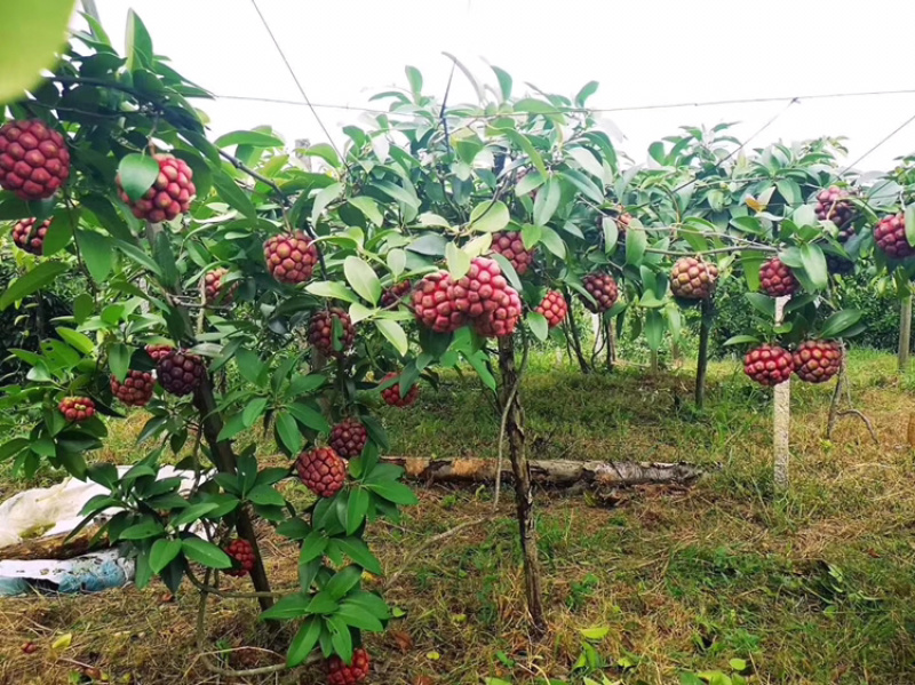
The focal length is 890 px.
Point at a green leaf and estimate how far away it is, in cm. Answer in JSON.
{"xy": [248, 140], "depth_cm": 162.7}
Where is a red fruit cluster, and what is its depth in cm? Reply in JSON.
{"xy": [164, 191], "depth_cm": 142.6}
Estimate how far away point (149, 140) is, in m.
1.447
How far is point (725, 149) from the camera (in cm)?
236.3
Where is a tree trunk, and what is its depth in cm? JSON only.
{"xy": [522, 484], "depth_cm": 220.0}
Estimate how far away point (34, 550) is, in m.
2.836
